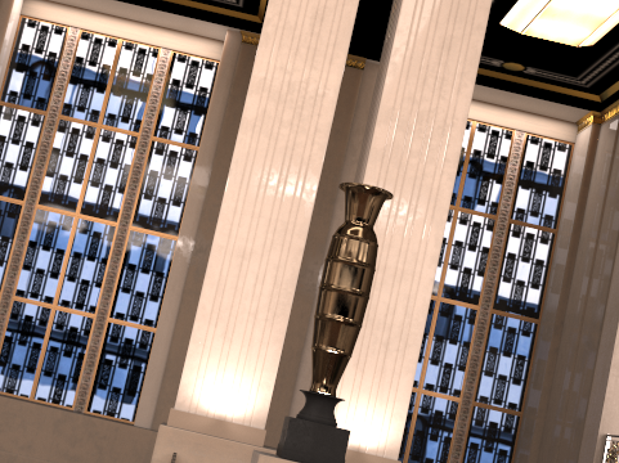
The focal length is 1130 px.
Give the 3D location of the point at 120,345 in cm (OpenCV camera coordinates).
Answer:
(-265, 160, 1573)

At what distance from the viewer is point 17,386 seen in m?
15.5

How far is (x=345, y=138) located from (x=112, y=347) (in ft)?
14.3

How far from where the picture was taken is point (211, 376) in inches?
336

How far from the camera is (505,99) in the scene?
54.2 ft

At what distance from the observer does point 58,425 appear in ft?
47.6

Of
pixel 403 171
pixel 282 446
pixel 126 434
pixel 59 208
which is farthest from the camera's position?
pixel 59 208

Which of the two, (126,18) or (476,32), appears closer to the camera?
(476,32)

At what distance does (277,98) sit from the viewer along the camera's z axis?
890cm

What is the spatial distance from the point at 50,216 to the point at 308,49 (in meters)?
7.91

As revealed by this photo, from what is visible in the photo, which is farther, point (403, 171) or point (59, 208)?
point (59, 208)

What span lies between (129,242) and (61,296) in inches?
48.2

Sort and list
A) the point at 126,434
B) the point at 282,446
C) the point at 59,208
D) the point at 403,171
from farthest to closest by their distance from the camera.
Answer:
1. the point at 59,208
2. the point at 126,434
3. the point at 403,171
4. the point at 282,446

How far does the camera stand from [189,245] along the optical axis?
15.5 meters

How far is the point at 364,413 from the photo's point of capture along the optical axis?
8607 millimetres

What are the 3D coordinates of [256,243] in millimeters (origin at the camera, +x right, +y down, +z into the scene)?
(-408, 95, 8709)

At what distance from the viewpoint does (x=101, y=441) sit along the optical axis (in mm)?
14545

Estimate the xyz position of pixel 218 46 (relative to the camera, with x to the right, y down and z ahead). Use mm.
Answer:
(-1332, -2678, 16481)

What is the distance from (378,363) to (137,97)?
28.5 feet

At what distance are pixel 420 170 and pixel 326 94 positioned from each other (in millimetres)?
944

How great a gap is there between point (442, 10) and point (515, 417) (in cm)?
848

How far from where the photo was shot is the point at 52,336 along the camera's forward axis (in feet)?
51.3
